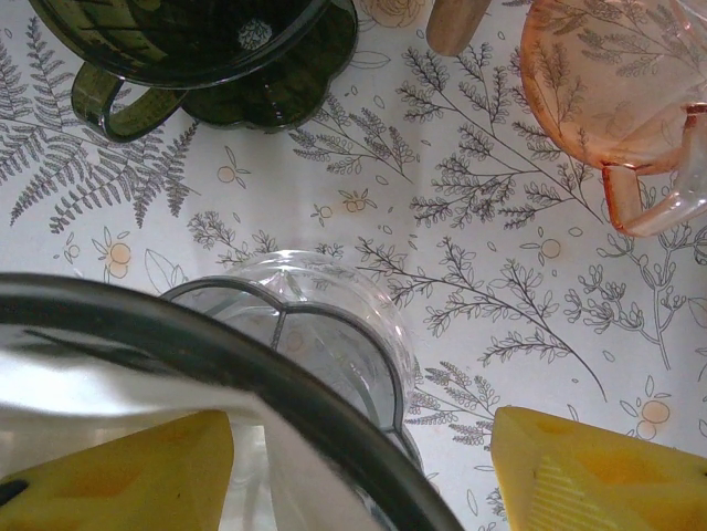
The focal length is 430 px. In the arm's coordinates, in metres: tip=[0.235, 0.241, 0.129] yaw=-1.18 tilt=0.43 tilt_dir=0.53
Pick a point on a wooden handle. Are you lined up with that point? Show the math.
Wooden handle: at (455, 19)
Going straight down, the gripper lands at: (373, 334)
Offset right in the image ≈ 0.034 m
Offset up in the image ≈ 0.127 m
Image right, in the arm's axes = (cos(yaw), sin(yaw)) = (cos(-1.18), sin(-1.18)) = (0.381, -0.925)
Image up, in the arm's axes = (-sin(yaw), cos(yaw)) = (0.925, 0.381)
Move = offset right × image right + offset up × image up = 0.034 × (0.381, -0.925) + 0.127 × (0.925, 0.381) = (0.130, 0.017) m
New position = tip + move = (0.235, 0.241) + (0.130, 0.017) = (0.365, 0.258) m
Length of the move = √(0.130² + 0.017²) = 0.131 m
Lined up (within 0.02 m)? 0.131 ≥ 0.02, so no
